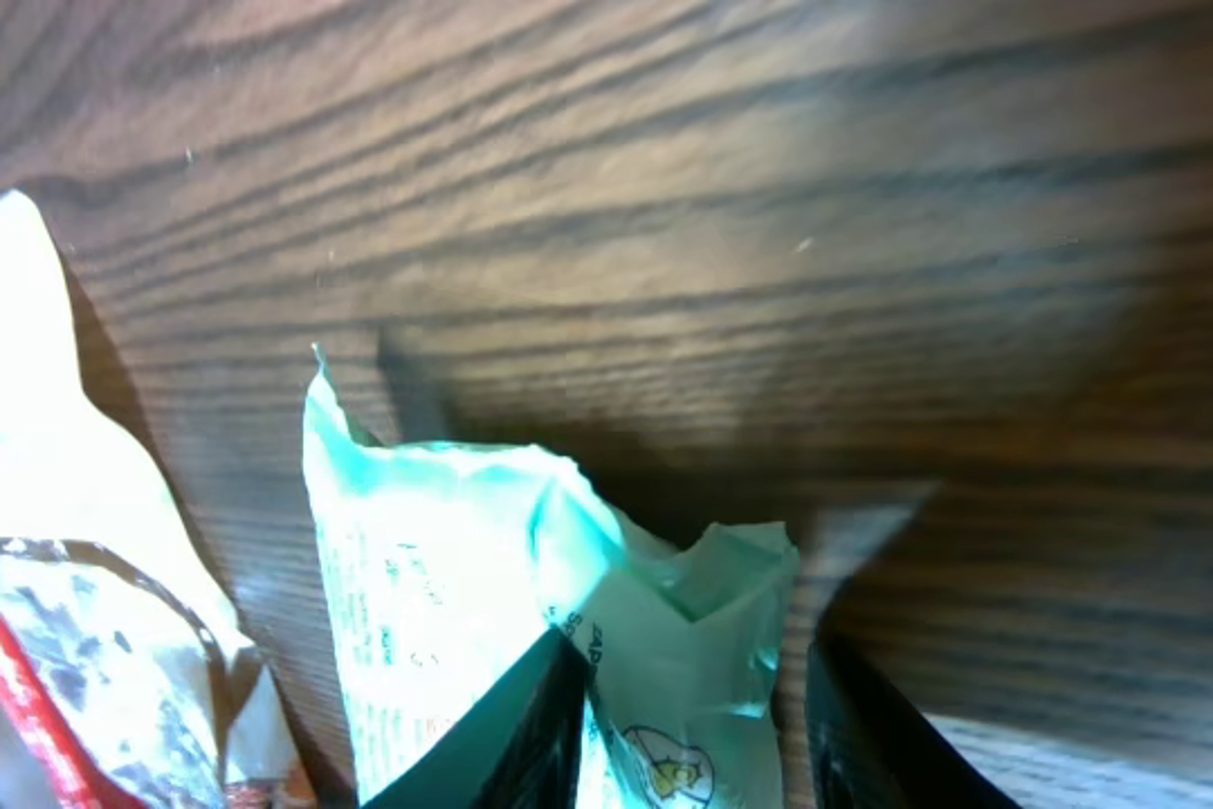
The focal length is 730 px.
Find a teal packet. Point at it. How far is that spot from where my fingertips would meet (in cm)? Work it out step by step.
Where the fingertips would meet: at (702, 669), depth ≈ 9.5 cm
Teal packet: at (477, 547), depth ≈ 9.2 cm
Ahead = object depth − fingertip depth = 9.2 − 9.5 = -0.3 cm
Right of the fingertips ≈ -2.8 cm
Down from the fingertips ≈ -1.6 cm
Total distance = √(ahead² + right² + down²) = √((-0.3)² + (-2.8)² + (-1.6)²) = 3.2 cm
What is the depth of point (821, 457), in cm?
8.5
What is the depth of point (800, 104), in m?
0.07
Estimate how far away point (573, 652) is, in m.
0.09
